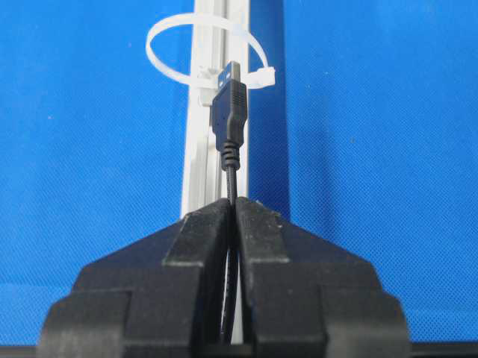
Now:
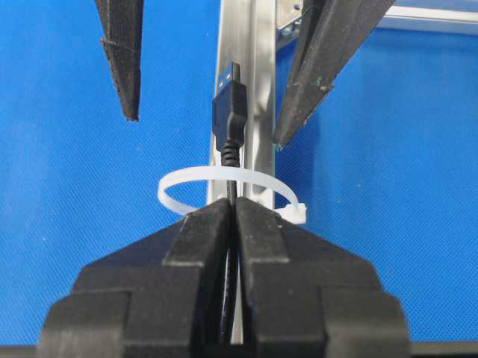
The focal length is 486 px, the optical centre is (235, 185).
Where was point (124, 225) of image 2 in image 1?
[123, 109]
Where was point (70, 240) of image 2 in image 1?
[77, 121]
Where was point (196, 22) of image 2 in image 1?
out of view
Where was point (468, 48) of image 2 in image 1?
out of view
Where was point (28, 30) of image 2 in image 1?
out of view
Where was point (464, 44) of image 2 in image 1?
out of view
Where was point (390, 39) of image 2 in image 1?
out of view
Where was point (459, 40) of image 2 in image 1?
out of view
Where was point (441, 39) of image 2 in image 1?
out of view
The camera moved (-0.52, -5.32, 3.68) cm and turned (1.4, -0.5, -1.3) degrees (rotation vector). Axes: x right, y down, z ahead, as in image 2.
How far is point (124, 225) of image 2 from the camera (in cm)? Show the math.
In image 1: (123, 109)
Lens distortion: small
With the camera's turn undone = (123, 109) rotated by (-1.4, 0.5, 1.3) degrees = (129, 119)
Parallax in y = 119 - 225 = -106 px
Pixels from centre = 119 - 185 = -66 px
Depth = (focal length · move down - pixels from centre · move ahead) / parallax = (486 · (-5.32) - (-66) · 3.68) / (-106) = (-2585.52 - (-242.88)) / (-106) = -2342.64 / (-106) = 22.1 cm
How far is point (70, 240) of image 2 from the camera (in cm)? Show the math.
In image 1: (77, 121)
Lens distortion: small
With the camera's turn undone = (77, 121) rotated by (-1.4, 0.5, 1.3) degrees = (83, 130)
Parallax in y = 130 - 240 = -110 px
Pixels from centre = 130 - 185 = -55 px
Depth = (focal length · move down - pixels from centre · move ahead) / parallax = (486 · (-5.32) - (-55) · 3.68) / (-110) = (-2585.52 - (-202.4)) / (-110) = -2383.12 / (-110) = 21.7 cm
